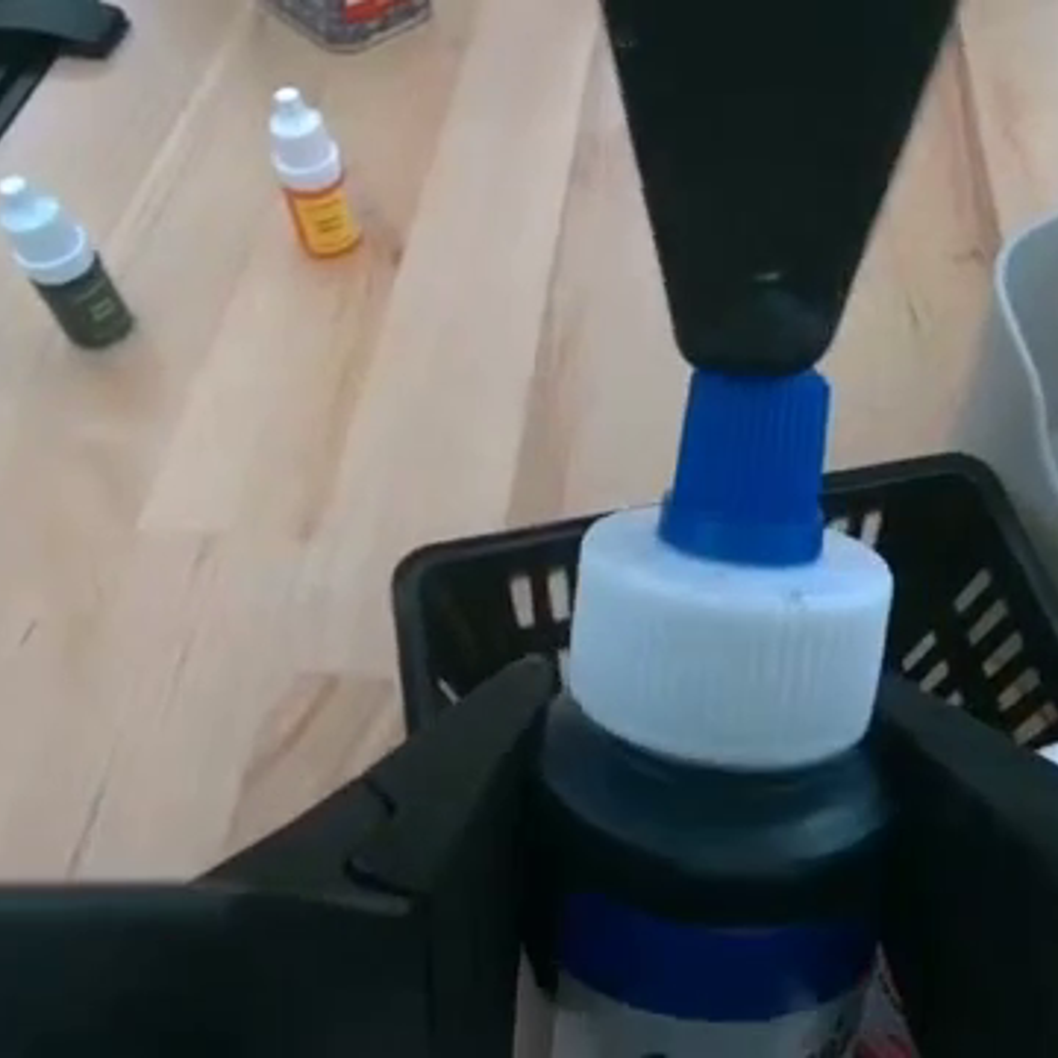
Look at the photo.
If the left and right halves of the photo were swapped, would the white-capped dropper bottle located at (x=51, y=245) end up in the right half? Answer: yes
A person stands across from the camera looking straight at it. To that person, is the white-capped dropper bottle located at (x=51, y=245) on the left or right side of the white cap located at (x=724, y=650)? Answer: right
Moving the white cap located at (x=724, y=650) away from the photo's centre by pushing: which side is the pusher on, left or right? Answer: left
